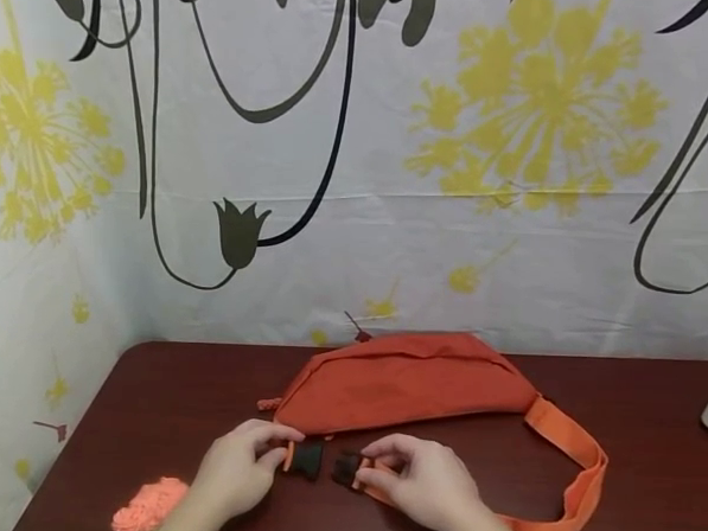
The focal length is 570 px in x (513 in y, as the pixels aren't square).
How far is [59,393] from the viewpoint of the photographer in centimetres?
65.1

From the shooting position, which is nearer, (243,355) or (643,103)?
(643,103)

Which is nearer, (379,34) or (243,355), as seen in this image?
(379,34)

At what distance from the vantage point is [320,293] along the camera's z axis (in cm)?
75.8

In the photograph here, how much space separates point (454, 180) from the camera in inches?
25.37

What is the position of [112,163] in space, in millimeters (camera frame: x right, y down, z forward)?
(-301, -140, 705)

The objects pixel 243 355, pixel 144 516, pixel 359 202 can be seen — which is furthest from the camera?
pixel 243 355

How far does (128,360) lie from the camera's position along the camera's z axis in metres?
0.786

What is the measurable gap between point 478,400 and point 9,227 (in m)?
0.564

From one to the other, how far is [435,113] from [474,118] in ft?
0.129

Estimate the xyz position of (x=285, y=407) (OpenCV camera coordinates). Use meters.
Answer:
(-0.084, 0.192, 0.670)

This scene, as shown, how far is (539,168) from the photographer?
633 mm

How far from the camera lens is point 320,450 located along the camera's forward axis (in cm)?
63.1

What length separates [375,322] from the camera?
0.783 m

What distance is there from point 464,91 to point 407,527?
0.496 meters

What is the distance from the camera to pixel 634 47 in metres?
0.559

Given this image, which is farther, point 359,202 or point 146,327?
point 146,327

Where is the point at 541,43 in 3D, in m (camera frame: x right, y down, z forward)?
(0.173, -0.226, 0.562)

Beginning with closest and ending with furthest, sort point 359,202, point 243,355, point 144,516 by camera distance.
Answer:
point 144,516 < point 359,202 < point 243,355

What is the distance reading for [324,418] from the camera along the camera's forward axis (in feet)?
2.155

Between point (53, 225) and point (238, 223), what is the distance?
0.217m

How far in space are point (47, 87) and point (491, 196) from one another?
515mm

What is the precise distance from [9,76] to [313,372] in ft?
1.617
